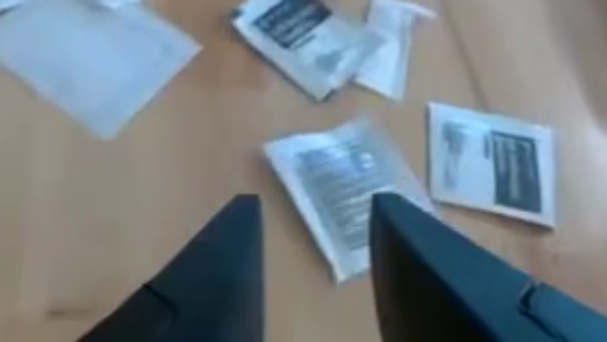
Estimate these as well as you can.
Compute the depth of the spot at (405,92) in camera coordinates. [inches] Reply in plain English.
About 12 inches from the camera.
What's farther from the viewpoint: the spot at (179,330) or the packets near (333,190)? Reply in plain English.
The packets near (333,190), by depth.
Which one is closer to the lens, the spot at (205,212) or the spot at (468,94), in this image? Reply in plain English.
The spot at (205,212).
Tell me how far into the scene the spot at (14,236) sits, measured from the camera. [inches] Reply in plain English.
Its depth is about 9 inches.
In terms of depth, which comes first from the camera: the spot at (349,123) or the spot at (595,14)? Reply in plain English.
It's the spot at (349,123).
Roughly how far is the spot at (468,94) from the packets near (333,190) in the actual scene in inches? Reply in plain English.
It comes to 4 inches.
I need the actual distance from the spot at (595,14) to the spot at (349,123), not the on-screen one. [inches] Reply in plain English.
Looks like 7 inches.
